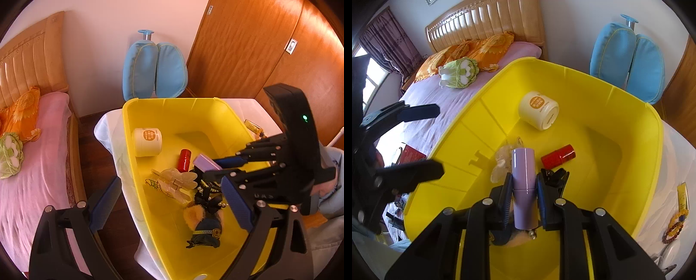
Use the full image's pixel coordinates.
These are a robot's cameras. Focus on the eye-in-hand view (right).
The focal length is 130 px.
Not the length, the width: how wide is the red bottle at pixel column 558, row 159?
2.5 cm
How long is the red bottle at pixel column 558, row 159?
5.5 cm
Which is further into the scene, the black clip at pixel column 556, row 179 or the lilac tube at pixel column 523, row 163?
the black clip
